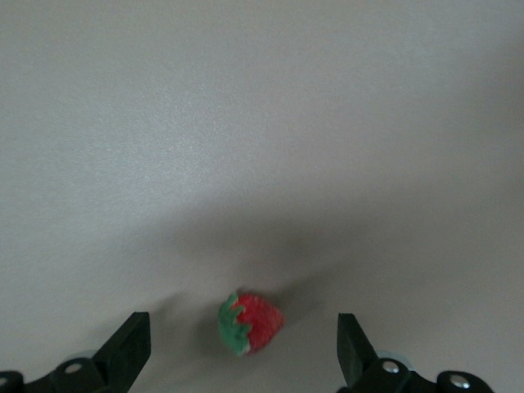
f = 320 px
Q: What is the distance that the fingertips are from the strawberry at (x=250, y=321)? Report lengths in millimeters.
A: 3 millimeters
